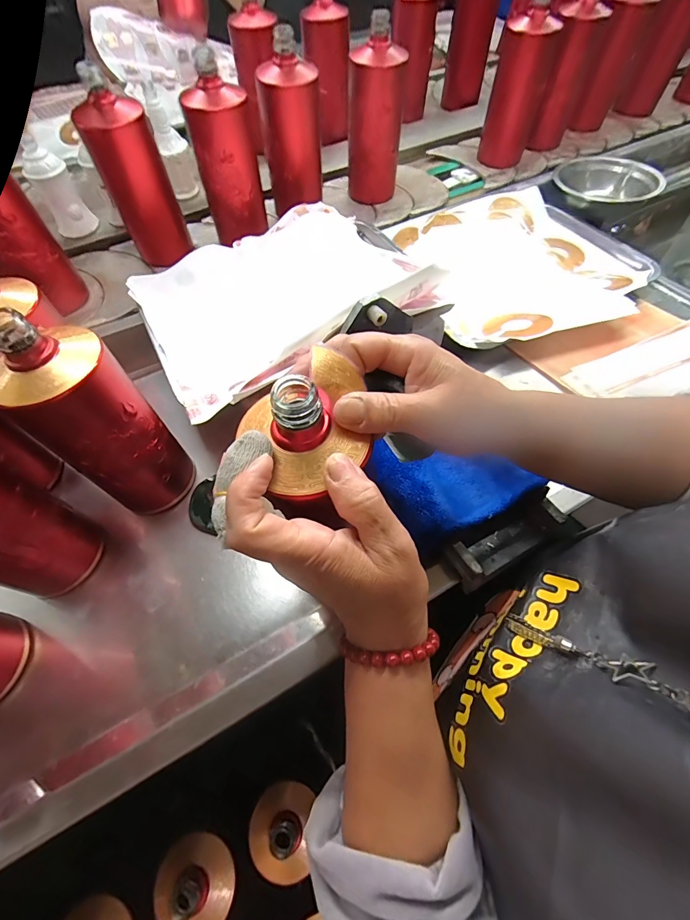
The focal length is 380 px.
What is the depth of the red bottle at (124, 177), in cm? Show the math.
Edges: (82, 62), (182, 259)
Real span ≈ 29.8 cm
Apparent span = √((182 - 82)² + (259 - 62)²) = 221 px
Depth = focal length × real span / apparent span = 380 × 29.8 / 221 = 51.2 cm
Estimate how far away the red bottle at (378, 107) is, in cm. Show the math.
Edges: (379, 8), (375, 205)
Real span ≈ 31.1 cm
Apparent span = √((379 - 375)² + (205 - 8)²) = 197 px
Depth = focal length × real span / apparent span = 380 × 31.1 / 197 = 60.0 cm
